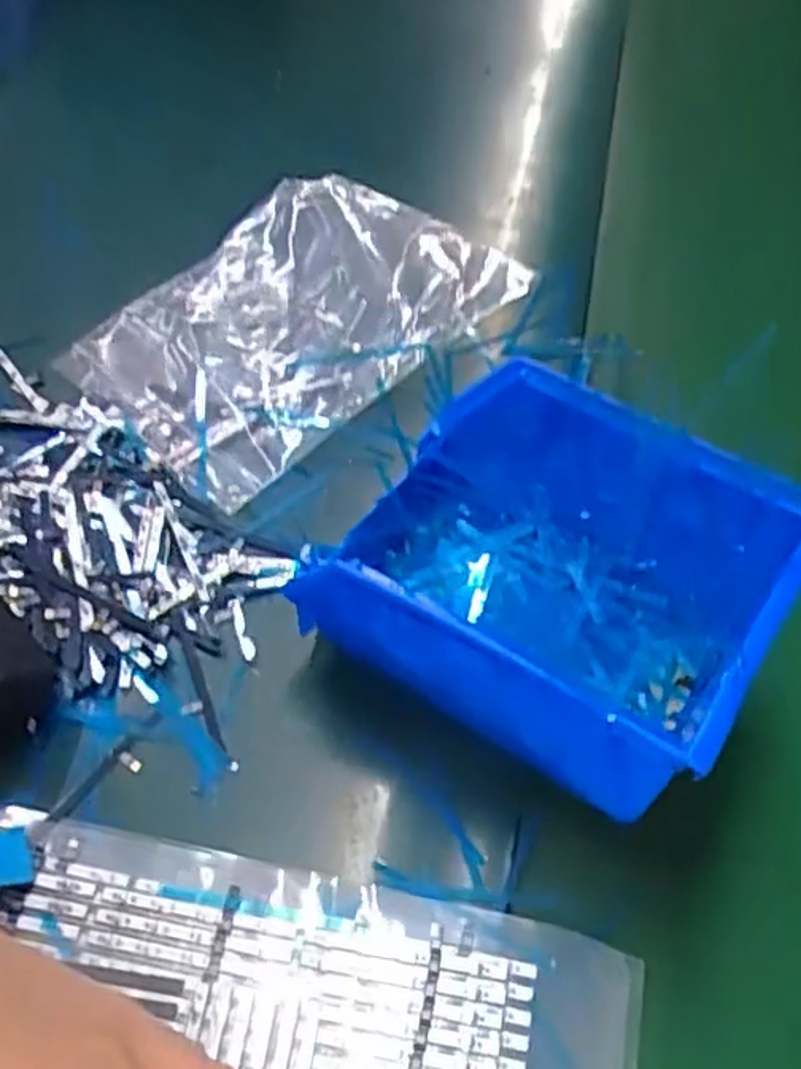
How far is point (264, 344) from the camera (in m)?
0.413
